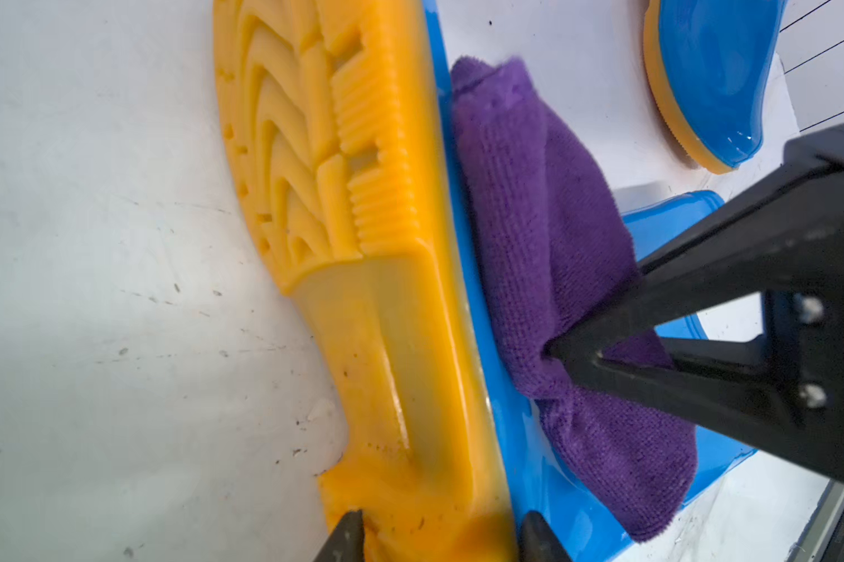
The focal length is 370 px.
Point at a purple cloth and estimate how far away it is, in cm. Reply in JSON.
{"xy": [535, 240], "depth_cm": 9.2}
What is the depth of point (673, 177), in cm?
28.3
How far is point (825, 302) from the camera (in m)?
0.080
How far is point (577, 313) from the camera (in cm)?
11.1
